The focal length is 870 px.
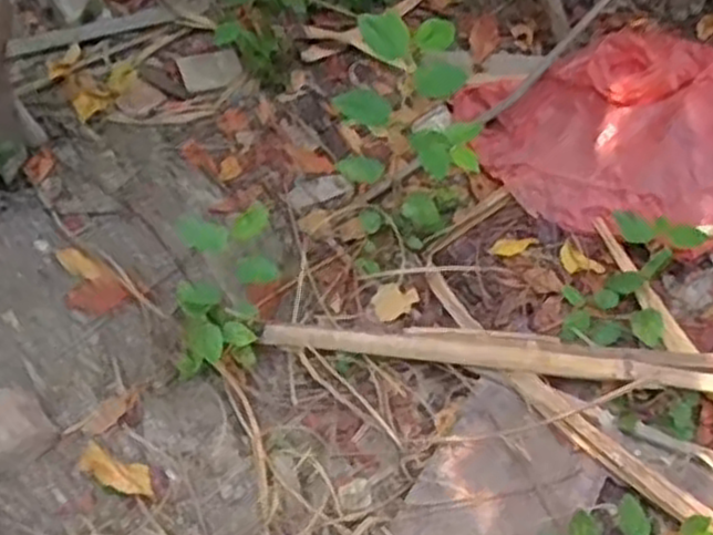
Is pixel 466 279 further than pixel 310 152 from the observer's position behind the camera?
No

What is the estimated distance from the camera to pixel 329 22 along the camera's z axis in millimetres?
1355

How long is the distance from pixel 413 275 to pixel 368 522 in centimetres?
32.1

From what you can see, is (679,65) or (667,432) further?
(679,65)

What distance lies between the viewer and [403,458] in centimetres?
87.9

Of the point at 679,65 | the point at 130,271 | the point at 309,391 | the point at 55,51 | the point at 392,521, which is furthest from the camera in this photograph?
the point at 55,51

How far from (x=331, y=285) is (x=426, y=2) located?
0.58 meters

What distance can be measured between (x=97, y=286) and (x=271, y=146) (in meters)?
0.32

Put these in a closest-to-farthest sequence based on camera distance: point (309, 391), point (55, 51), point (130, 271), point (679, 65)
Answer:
point (309, 391), point (130, 271), point (679, 65), point (55, 51)

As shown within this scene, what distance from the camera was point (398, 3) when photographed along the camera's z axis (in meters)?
1.40

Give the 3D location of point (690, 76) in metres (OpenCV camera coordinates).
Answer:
(0.451, -0.258, 1.145)

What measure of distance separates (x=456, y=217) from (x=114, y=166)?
44.6cm

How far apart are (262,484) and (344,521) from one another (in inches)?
3.43

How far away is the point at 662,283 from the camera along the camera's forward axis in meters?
1.02

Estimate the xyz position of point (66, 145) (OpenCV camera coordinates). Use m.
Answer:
(-0.368, -0.155, 1.176)

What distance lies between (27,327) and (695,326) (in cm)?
74.9

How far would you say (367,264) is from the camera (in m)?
1.05

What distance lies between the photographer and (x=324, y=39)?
131.8 centimetres

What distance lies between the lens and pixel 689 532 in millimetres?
778

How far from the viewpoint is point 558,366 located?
2.963 ft

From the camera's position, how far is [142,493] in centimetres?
84.5

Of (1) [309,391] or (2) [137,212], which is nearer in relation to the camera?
(1) [309,391]

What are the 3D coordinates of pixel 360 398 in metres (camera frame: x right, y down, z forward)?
(0.005, 0.139, 0.921)
